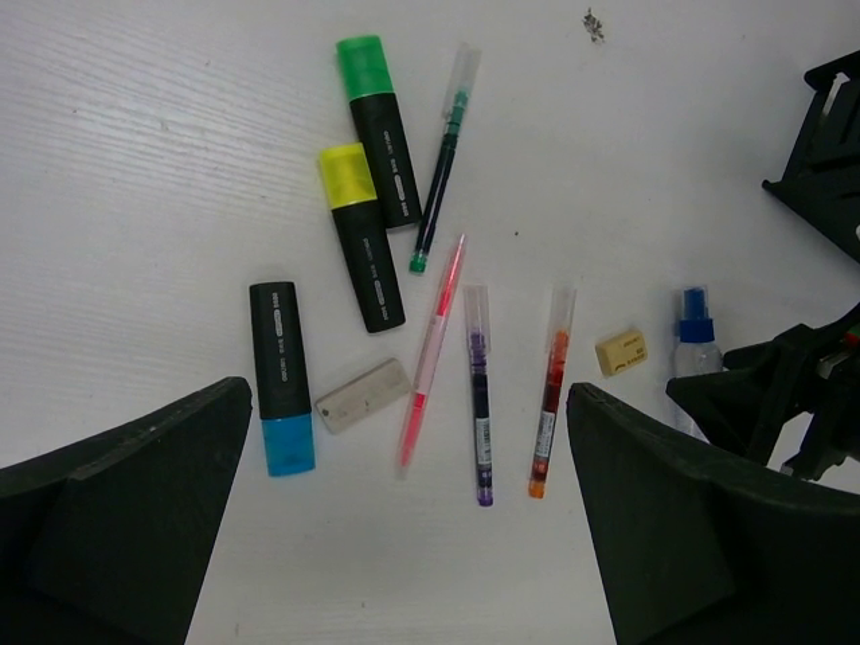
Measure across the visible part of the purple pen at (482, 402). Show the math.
Real size ≈ 14.1 cm
Edges: (475, 284), (489, 506)
Size in the image = √((489 - 475)² + (506 - 284)²) = 222 px
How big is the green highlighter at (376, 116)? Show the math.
Real size ≈ 10.3 cm
Edges: (357, 38), (403, 224)
Size in the image = √((403 - 357)² + (224 - 38)²) = 192 px
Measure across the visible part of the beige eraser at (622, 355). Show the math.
Real size ≈ 2.3 cm
Edges: (614, 336), (628, 367)
Size in the image = √((628 - 614)² + (367 - 336)²) = 34 px
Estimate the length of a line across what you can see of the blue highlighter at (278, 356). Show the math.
Real size ≈ 10.4 cm
Edges: (268, 282), (294, 473)
Size in the image = √((294 - 268)² + (473 - 282)²) = 193 px
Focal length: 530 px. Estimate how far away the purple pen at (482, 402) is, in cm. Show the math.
Distance = focal length × real size / size in the image = 530 × 14.1 / 222 = 33.7 cm
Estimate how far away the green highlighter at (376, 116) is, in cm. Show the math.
Distance = focal length × real size / size in the image = 530 × 10.3 / 192 = 28.4 cm
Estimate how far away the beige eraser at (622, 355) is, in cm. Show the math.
Distance = focal length × real size / size in the image = 530 × 2.3 / 34 = 35.9 cm
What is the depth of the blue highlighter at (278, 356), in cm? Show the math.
Distance = focal length × real size / size in the image = 530 × 10.4 / 193 = 28.6 cm
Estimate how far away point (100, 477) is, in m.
0.083
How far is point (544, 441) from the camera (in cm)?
34.7
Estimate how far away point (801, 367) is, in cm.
25.0
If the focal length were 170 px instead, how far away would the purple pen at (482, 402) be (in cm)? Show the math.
Distance = focal length × real size / size in the image = 170 × 14.1 / 222 = 10.8 cm
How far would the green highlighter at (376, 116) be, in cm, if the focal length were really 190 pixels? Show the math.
Distance = focal length × real size / size in the image = 190 × 10.3 / 192 = 10.2 cm
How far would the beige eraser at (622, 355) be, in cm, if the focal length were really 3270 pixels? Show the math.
Distance = focal length × real size / size in the image = 3270 × 2.3 / 34 = 221.2 cm
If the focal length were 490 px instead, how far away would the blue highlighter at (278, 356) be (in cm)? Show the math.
Distance = focal length × real size / size in the image = 490 × 10.4 / 193 = 26.4 cm
